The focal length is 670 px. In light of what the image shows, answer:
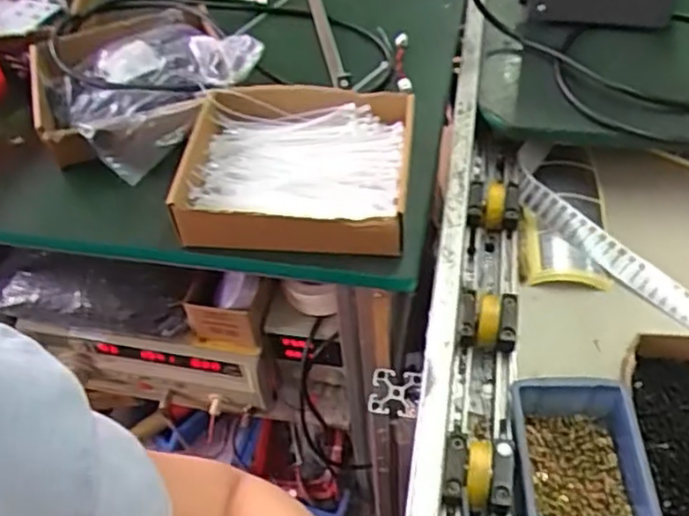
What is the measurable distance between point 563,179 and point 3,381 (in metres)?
0.696

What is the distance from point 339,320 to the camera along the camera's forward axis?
2.696ft

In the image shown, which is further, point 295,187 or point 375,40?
point 375,40

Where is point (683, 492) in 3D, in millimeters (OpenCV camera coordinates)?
(262, 182, 520)

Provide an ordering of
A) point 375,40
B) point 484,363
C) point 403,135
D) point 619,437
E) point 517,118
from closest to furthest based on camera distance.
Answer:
point 619,437 < point 484,363 < point 403,135 < point 517,118 < point 375,40

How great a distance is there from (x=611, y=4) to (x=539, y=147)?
0.210 m

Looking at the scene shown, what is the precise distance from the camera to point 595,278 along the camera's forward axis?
673 mm

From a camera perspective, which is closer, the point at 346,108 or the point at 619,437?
the point at 619,437

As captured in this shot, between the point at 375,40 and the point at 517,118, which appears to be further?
the point at 375,40

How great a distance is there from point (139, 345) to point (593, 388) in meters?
0.563

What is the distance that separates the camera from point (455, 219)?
637mm

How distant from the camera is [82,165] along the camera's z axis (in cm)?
71.3

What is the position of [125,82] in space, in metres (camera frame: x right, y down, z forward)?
(-0.241, -0.194, 0.741)

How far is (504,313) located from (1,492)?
0.464 meters

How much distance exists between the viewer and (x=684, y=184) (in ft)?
2.481

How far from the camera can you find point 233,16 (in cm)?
92.1

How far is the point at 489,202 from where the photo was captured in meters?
0.700

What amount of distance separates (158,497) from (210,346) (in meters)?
0.558

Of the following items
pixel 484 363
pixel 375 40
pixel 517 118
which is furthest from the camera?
pixel 375 40

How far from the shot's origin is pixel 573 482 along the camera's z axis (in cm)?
53.8

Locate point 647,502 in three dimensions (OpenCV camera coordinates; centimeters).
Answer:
(23.2, 18.8, 51.6)

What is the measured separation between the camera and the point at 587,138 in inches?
29.34

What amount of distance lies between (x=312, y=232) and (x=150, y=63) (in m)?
0.319
